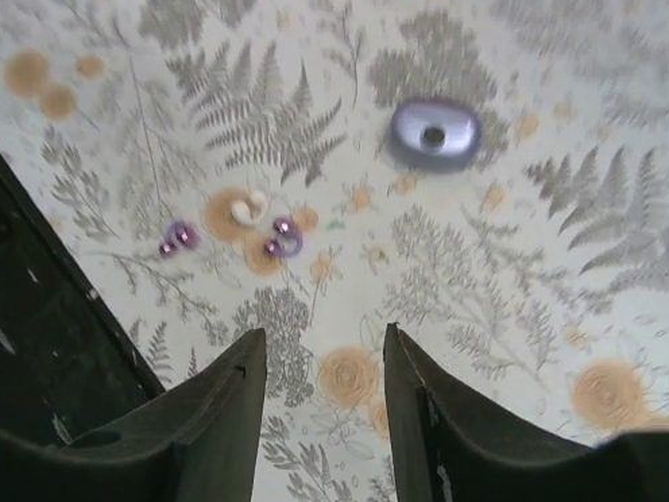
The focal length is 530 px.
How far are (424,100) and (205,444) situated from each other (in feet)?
1.092

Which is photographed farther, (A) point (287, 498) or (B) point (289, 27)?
(B) point (289, 27)

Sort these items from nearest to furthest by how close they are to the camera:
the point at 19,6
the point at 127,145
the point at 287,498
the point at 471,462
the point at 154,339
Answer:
the point at 471,462 → the point at 287,498 → the point at 154,339 → the point at 127,145 → the point at 19,6

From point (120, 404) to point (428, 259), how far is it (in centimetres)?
24.4

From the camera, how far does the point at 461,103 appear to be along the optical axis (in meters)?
0.393

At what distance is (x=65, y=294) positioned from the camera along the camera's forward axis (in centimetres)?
39.8

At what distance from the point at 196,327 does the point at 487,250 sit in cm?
21.4

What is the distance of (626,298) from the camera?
0.356m

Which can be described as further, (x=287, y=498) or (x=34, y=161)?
(x=34, y=161)

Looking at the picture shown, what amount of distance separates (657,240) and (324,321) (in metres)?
0.235

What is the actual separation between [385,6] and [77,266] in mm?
309

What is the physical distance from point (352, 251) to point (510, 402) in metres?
0.148

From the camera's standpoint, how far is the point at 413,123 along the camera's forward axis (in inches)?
14.45

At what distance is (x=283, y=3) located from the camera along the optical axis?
0.424 metres

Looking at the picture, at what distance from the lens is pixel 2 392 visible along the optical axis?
387 millimetres

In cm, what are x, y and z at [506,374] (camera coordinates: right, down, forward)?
(11.6, 8.3, 35.4)

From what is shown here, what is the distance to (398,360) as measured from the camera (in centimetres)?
12.3

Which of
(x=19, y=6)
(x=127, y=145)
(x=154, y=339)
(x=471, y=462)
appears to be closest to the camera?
(x=471, y=462)

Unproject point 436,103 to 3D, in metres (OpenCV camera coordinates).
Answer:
(0.070, -0.101, 0.369)

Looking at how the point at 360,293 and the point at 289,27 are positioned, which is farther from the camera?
the point at 289,27

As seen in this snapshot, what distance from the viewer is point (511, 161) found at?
0.381 m

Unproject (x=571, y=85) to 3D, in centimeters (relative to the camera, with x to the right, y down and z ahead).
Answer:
(17.1, -11.9, 38.8)

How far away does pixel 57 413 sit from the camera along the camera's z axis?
379mm
